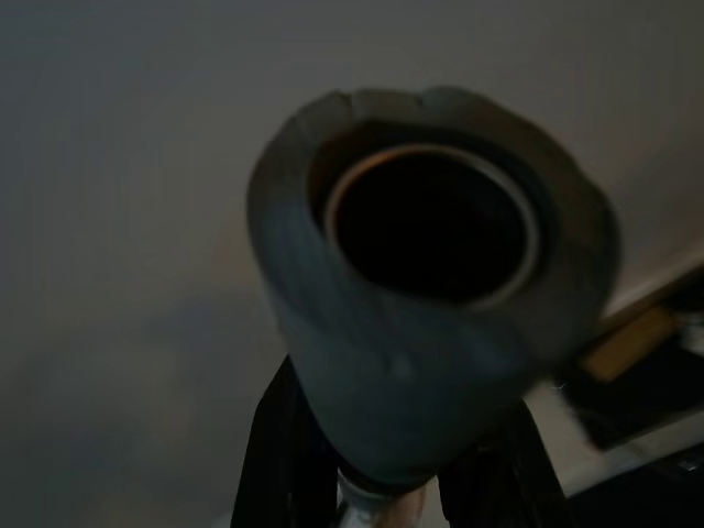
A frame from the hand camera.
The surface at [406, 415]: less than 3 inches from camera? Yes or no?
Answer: Yes.
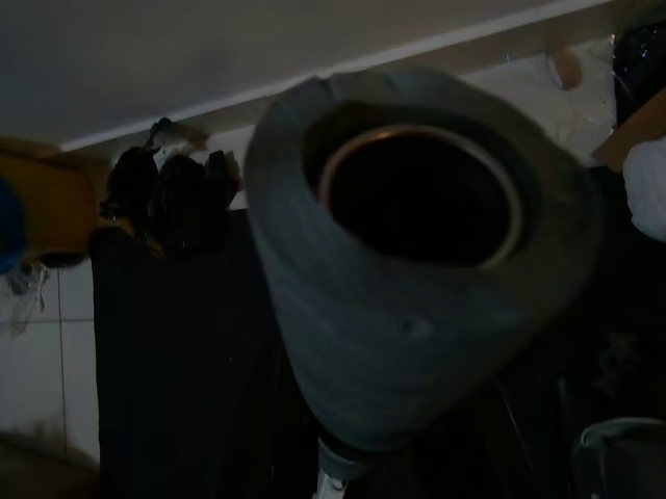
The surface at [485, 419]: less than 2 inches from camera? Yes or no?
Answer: No.
